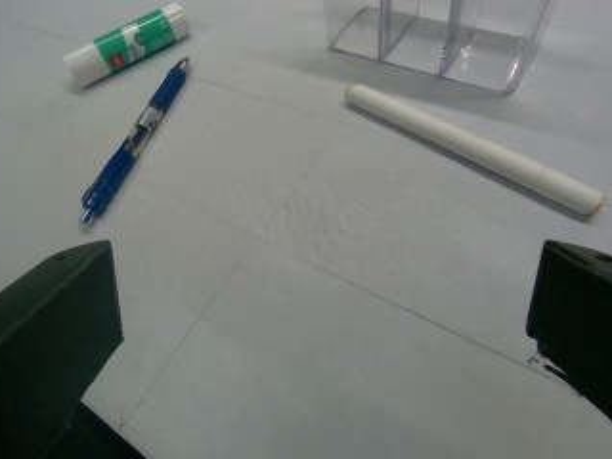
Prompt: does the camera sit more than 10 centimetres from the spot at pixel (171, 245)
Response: Yes

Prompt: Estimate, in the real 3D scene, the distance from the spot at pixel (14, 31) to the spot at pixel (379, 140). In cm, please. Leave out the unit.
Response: 36.5

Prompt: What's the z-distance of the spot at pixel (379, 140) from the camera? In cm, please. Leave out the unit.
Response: 24.4

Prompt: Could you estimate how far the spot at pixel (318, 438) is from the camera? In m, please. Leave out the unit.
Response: 0.163

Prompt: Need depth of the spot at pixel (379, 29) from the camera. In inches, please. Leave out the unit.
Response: 11.0

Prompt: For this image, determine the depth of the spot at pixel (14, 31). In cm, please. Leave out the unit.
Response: 37.1

